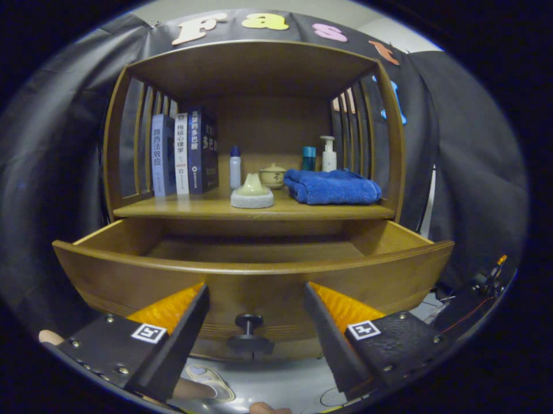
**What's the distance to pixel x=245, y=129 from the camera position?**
569 mm

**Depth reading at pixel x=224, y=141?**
572 mm

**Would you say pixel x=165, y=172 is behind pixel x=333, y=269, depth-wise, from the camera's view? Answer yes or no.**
yes

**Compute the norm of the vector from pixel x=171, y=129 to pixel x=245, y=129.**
243 mm

